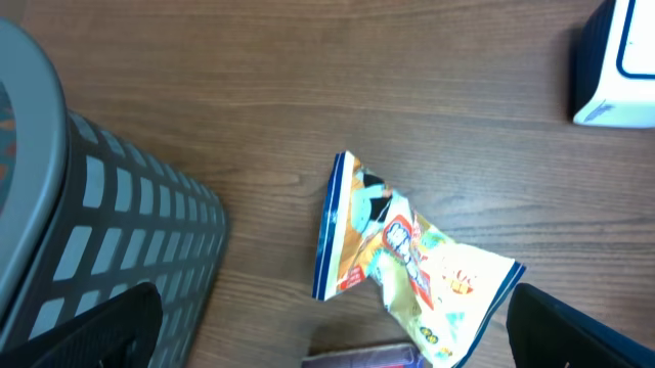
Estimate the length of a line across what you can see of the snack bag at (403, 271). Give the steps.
Real size ~ 18.1 cm
Edges: (322, 218), (485, 324)
Apparent size = sqrt((485 - 322)**2 + (324 - 218)**2) = 194 px
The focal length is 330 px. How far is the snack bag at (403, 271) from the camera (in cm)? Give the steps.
Depth = focal length * real size / apparent size = 330 * 18.1 / 194 = 30.8 cm
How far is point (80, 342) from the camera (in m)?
0.06
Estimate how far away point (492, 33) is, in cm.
39.3
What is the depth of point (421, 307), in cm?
28.6
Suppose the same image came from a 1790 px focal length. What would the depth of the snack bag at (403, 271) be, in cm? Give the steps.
Depth = focal length * real size / apparent size = 1790 * 18.1 / 194 = 167.0 cm
